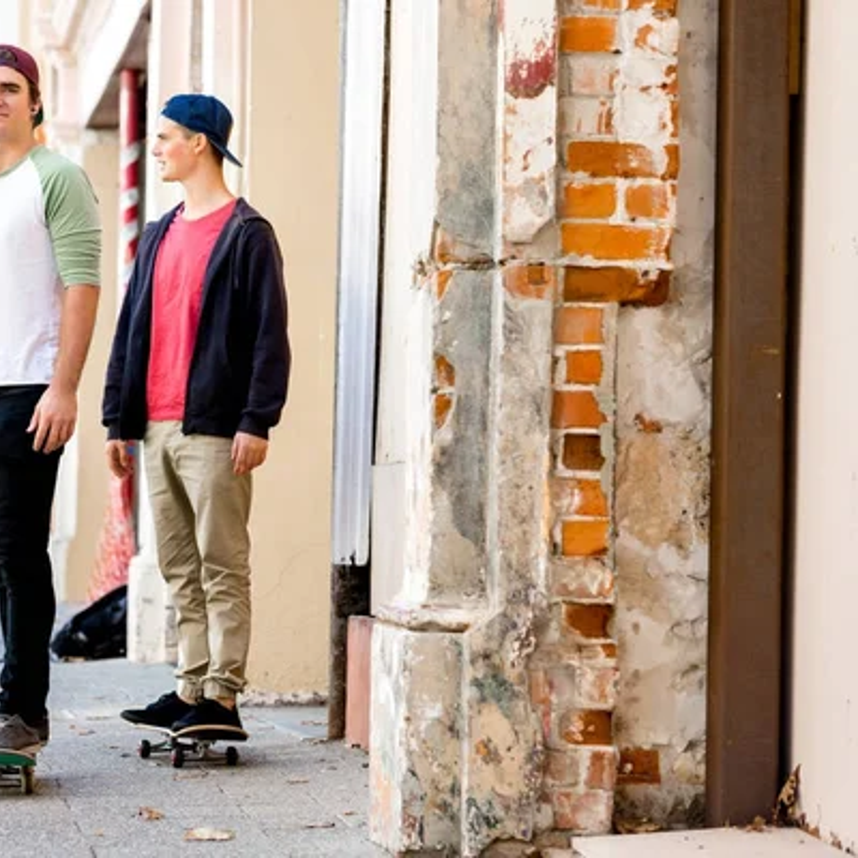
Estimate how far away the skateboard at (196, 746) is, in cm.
654.7
